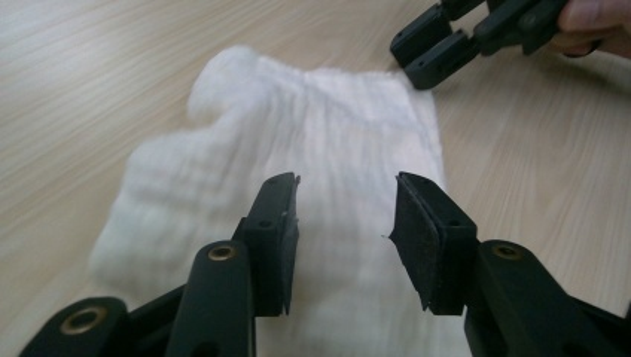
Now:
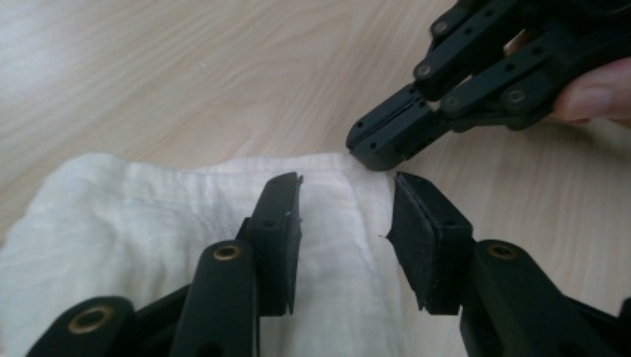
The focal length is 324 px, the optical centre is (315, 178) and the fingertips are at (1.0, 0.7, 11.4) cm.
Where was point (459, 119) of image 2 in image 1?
[486, 42]
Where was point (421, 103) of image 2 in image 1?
[446, 20]
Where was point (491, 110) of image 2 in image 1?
[511, 31]
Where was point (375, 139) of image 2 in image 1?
[422, 59]
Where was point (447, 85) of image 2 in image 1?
[466, 7]
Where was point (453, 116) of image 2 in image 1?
[482, 40]
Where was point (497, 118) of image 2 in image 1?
[515, 38]
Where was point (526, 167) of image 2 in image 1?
[542, 97]
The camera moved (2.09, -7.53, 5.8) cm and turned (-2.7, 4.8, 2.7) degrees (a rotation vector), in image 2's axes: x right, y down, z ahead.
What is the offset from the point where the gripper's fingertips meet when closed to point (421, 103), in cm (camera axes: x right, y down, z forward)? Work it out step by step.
Match in image 1: (446, 20)
Lens distortion: small
Without the rotation = (446, 20) rotated by (2.7, -4.8, -2.7) degrees = (410, 0)
Parallax in y = 0 - 103 = -103 px
Pixels from centre = 0 - 178 = -178 px
Depth = (focal length * move down - pixels from centre * move ahead) / parallax = (324 * (-7.53) - (-178) * 5.8) / (-103) = (-2439.72 - (-1032.4)) / (-103) = -1407.32 / (-103) = 13.7 cm
Right of the camera = (x - centre x) * depth / focal length = (421 - 315) * 13.7 / 324 = 4.5 cm
Down from the camera = (y - centre y) * depth / focal length = (103 - 178) * 13.7 / 324 = -3.2 cm
Offset = (right, down, depth) - fingertips = (4.5, -3.2, 13.7) - (1.0, 0.7, 11.4) = (3.5, -3.9, 2.3) cm
Would closing now pinch that exact spot? no
